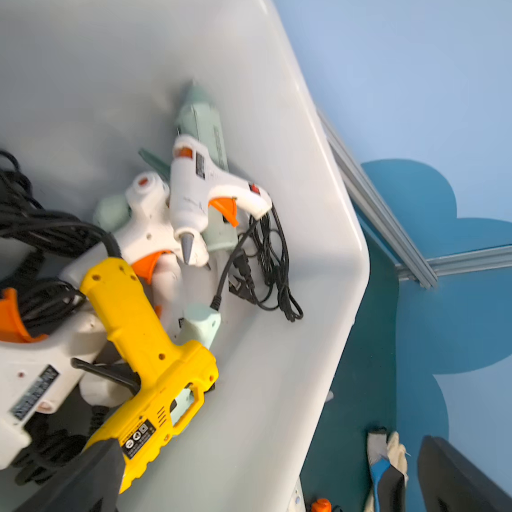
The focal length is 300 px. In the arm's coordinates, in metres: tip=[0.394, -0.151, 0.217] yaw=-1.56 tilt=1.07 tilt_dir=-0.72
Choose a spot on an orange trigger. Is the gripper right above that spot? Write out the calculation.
Orange trigger: at (224, 204)
Where the gripper would land: (86, 396)
Gap right in the picture ~ 0.084 m
Gap up in the picture ~ 0.142 m
Picture right, in the arm's axes = (cos(yaw), sin(yaw)) = (cos(-1.56), sin(-1.56)) = (0.011, -1.000)
Picture up, in the arm's axes = (-sin(yaw), cos(yaw)) = (1.000, 0.011)
Move = gap right * picture right + gap up * picture up = 0.084 * (0.011, -1.000) + 0.142 * (1.000, 0.011) = (0.143, -0.082) m
Goal = tip + move = (0.394, -0.151) + (0.143, -0.082) = (0.537, -0.233) m
Length of the move = sqrt(0.143**2 + (-0.082)**2) = 0.165 m
Lined up (within 0.02 m)? 0.165 >= 0.02, so no
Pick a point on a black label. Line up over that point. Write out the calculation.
Black label: at (47, 377)
Where the gripper would land: (86, 396)
Gap right in the picture ~ -0.024 m
Gap up in the picture ~ 0.012 m
Picture right, in the arm's axes = (cos(yaw), sin(yaw)) = (cos(-1.56), sin(-1.56)) = (0.011, -1.000)
Picture up, in the arm's axes = (-sin(yaw), cos(yaw)) = (1.000, 0.011)
Move = gap right * picture right + gap up * picture up = -0.024 * (0.011, -1.000) + 0.012 * (1.000, 0.011) = (0.012, 0.024) m
Goal = tip + move = (0.394, -0.151) + (0.012, 0.024) = (0.406, -0.127) m
Length of the move = sqrt(0.012**2 + 0.024**2) = 0.027 m
Lined up before moving (within 0.02 m)? 0.027 >= 0.02, so no
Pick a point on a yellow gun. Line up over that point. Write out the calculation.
Yellow gun: at (170, 367)
Where the gripper would land: (86, 396)
Gap right in the picture ~ 0.037 m
Gap up in the picture ~ 0.016 m
Picture right, in the arm's axes = (cos(yaw), sin(yaw)) = (cos(-1.56), sin(-1.56)) = (0.011, -1.000)
Picture up, in the arm's axes = (-sin(yaw), cos(yaw)) = (1.000, 0.011)
Move = gap right * picture right + gap up * picture up = 0.037 * (0.011, -1.000) + 0.016 * (1.000, 0.011) = (0.016, -0.037) m
Goal = tip + move = (0.394, -0.151) + (0.016, -0.037) = (0.410, -0.188) m
Length of the move = sqrt(0.016**2 + (-0.037)**2) = 0.040 m
Lined up before moving (within 0.02 m)? 0.040 >= 0.02, so no
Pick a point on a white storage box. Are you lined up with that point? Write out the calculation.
White storage box: at (50, 69)
Where the gripper would land: (86, 396)
Gap right in the picture ~ -0.051 m
Gap up in the picture ~ 0.172 m
Picture right, in the arm's axes = (cos(yaw), sin(yaw)) = (cos(-1.56), sin(-1.56)) = (0.011, -1.000)
Picture up, in the arm's axes = (-sin(yaw), cos(yaw)) = (1.000, 0.011)
Move = gap right * picture right + gap up * picture up = -0.051 * (0.011, -1.000) + 0.172 * (1.000, 0.011) = (0.171, 0.053) m
Goal = tip + move = (0.394, -0.151) + (0.171, 0.053) = (0.565, -0.098) m
Length of the move = sqrt(0.171**2 + 0.053**2) = 0.179 m
Lined up (within 0.02 m)? 0.179 >= 0.02, so no
